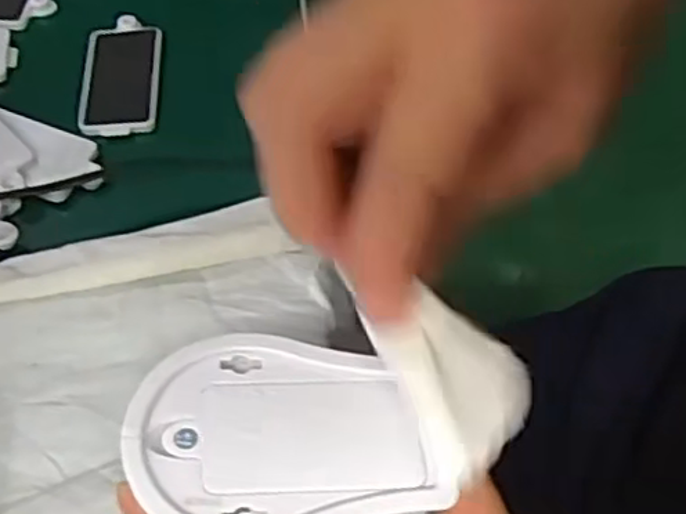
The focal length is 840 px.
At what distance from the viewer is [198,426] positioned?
0.230 metres

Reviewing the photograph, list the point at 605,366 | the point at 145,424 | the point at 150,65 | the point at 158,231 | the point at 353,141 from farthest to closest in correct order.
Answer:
the point at 605,366
the point at 150,65
the point at 158,231
the point at 145,424
the point at 353,141

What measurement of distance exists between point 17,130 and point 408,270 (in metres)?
0.209

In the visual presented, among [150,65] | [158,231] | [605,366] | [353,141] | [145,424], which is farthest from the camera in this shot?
[605,366]

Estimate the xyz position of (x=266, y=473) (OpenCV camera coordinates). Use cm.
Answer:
(-2.1, 5.9, 22.5)

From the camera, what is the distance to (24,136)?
0.346 metres

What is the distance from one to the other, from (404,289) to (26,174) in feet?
0.626

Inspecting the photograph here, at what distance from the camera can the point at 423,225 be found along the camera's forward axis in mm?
206

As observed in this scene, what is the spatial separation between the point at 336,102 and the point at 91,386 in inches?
5.89

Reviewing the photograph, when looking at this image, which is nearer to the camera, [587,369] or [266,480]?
[266,480]

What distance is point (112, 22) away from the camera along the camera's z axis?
1.276 feet

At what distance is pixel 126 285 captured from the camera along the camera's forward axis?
308 millimetres

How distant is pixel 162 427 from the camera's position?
22.8 cm

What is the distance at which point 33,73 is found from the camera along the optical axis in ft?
1.260

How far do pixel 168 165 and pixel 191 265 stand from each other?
0.058 m

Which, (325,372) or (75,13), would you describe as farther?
(75,13)

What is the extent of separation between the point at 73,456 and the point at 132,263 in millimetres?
73

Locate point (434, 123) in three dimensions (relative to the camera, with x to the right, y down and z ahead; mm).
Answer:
(21, -31, 197)

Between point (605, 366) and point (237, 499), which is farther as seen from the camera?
point (605, 366)

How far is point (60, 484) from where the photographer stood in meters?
0.272

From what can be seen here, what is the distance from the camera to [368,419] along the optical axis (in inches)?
9.29

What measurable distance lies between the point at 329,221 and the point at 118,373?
0.123 metres

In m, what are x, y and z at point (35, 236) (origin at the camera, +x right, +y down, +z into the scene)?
(-0.123, -0.008, 0.331)
